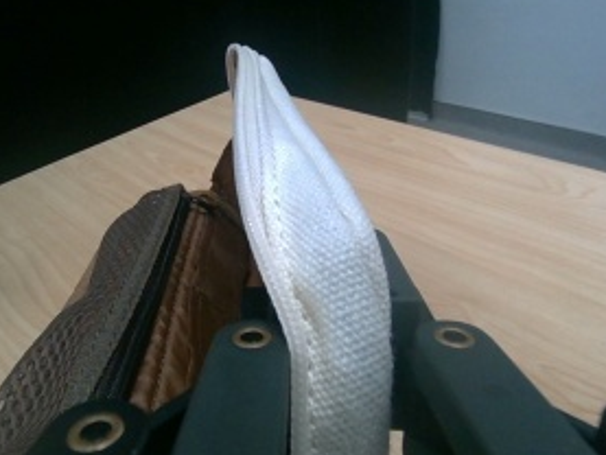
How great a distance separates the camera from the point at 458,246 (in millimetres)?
337

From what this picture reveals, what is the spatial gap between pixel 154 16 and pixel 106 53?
0.11 m

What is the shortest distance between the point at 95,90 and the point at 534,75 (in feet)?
4.93

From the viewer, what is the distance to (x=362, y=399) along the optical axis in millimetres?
73

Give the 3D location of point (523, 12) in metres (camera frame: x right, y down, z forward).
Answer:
(0.723, -0.707, 1.590)

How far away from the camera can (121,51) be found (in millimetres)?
720

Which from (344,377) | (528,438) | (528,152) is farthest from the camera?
(528,152)

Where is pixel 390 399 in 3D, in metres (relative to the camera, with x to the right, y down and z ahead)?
(0.014, 0.028, 0.077)

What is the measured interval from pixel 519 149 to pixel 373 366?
1796mm

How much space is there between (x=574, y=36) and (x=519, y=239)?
151.1 centimetres

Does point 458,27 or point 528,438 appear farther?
point 458,27

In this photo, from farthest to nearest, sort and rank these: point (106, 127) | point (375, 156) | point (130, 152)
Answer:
point (106, 127), point (130, 152), point (375, 156)

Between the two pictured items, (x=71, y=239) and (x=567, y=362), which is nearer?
(x=567, y=362)

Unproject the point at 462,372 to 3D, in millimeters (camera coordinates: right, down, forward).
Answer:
(21, 20, 65)

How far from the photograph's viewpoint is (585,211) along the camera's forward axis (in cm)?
35.6

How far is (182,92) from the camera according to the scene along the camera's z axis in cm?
83.1

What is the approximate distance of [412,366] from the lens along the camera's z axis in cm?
7.2

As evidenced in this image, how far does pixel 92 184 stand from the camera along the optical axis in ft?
1.58

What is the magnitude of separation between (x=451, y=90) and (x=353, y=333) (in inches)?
78.53

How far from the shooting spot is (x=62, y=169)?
522 millimetres

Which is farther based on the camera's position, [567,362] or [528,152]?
[528,152]

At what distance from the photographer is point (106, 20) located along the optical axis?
689mm

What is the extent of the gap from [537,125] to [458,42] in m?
0.42
